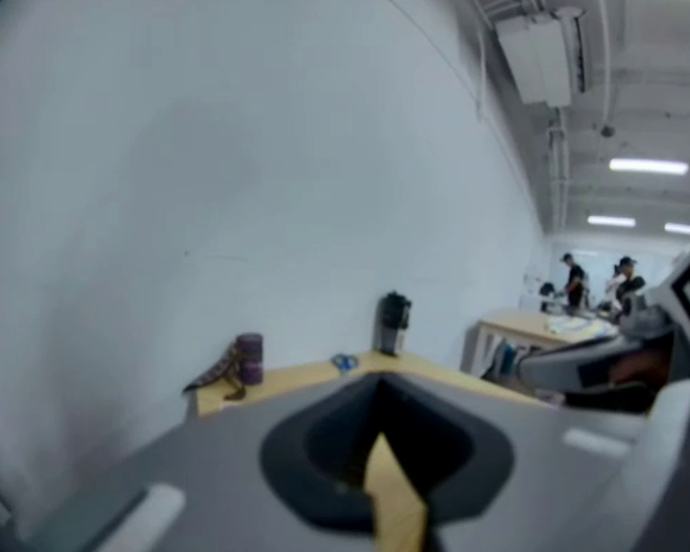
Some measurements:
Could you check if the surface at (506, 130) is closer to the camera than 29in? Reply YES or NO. NO
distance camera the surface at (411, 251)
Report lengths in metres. ~0.700m
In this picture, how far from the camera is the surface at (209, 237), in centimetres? ~35.8cm
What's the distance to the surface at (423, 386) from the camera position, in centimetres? ~8.7cm
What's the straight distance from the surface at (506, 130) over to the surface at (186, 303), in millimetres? ~2528mm
